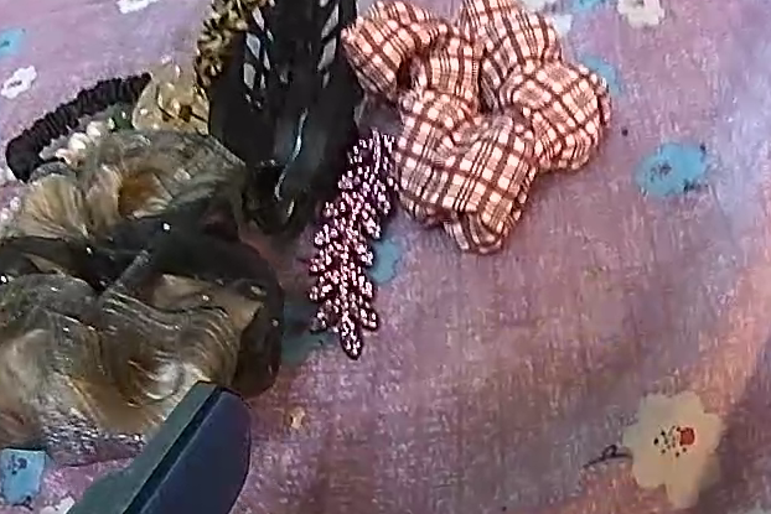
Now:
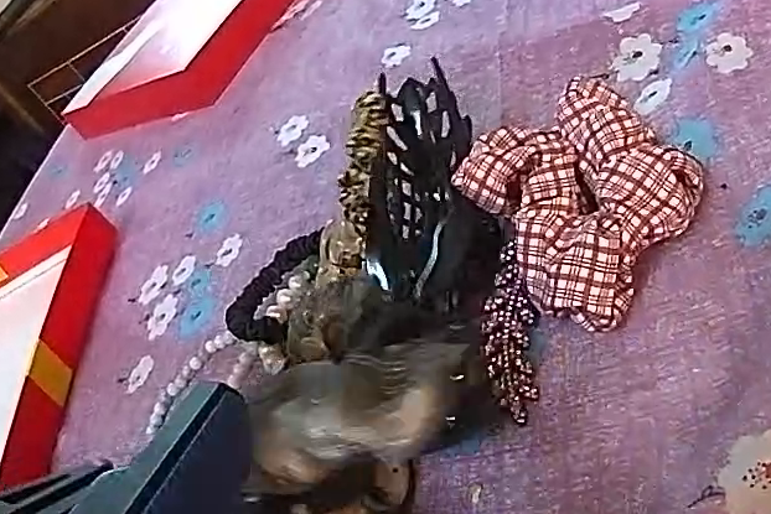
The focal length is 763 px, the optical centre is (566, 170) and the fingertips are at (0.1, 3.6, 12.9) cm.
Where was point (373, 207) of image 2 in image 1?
[229, 60]
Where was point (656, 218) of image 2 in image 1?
[570, 139]
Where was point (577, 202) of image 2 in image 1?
[475, 101]
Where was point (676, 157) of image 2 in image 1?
[597, 83]
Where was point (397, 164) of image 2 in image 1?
[258, 21]
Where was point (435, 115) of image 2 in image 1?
out of view
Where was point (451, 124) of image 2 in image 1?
out of view
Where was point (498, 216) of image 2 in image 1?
[378, 94]
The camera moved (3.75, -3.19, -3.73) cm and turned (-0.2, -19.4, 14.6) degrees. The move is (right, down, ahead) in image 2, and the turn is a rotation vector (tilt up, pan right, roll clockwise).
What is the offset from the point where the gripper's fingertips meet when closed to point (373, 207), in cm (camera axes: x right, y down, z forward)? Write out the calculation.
Match in image 1: (229, 60)
Lens distortion: too large to triangulate
Depth ≈ 25.8 cm
Right of the camera ≈ -6.7 cm
Down from the camera ≈ 1.3 cm
Offset = (right, down, depth) − fingertips = (-6.7, 1.3, 25.8) − (0.1, 3.6, 12.9) = (-6.8, -2.3, 12.9) cm
Between the fingers? no
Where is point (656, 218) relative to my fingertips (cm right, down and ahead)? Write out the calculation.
Match in image 1: (570, 139)
Lens distortion: small
With the camera's turn undone = (570, 139) rotated by (0.2, 19.4, -14.6) degrees = (827, 100)
Shift in x = 827 − 656 = 171 px
Pixels from centre = 827 − 566 = 261 px
Depth = (focal length × move right − pixels from centre × move ahead) / shift = (763 × 3.75 − 261 × (-3.73)) / 171 = (2861.25 − (-973.53)) / 171 = 3834.78 / 171 = 22.4 cm
Right of the camera = (x − centre x) × depth / focal length = (656 − 566) × 22.4 / 763 = 2.6 cm
Down from the camera = (y − centre y) × depth / focal length = (218 − 170) × 22.4 / 763 = 1.4 cm
Offset = (right, down, depth) − fingertips = (2.6, 1.4, 22.4) − (0.1, 3.6, 12.9) = (2.5, -2.2, 9.5) cm
Between the fingers? no
